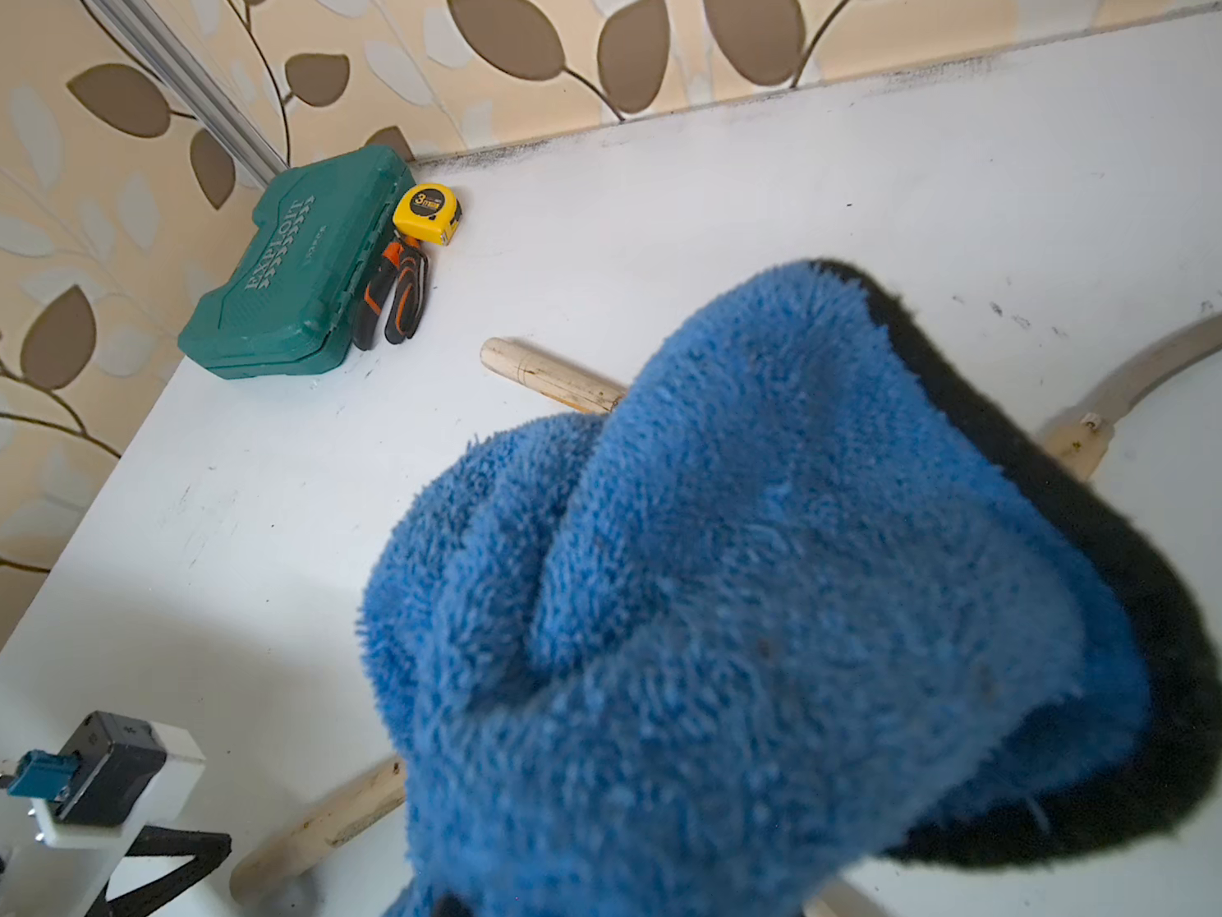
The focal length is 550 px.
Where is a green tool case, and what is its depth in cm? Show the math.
Position in the image: (275, 322)
Edges: (245, 377), (374, 145)
Size in the image = √((374 - 245)² + (377 - 145)²) = 265 px
Physical size ≈ 26.0 cm
Depth = focal length · physical size / size in the image = 550 · 26.0 / 265 = 54.0 cm
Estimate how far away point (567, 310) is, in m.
0.45
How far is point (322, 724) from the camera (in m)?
0.36
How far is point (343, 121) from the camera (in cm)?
65.4
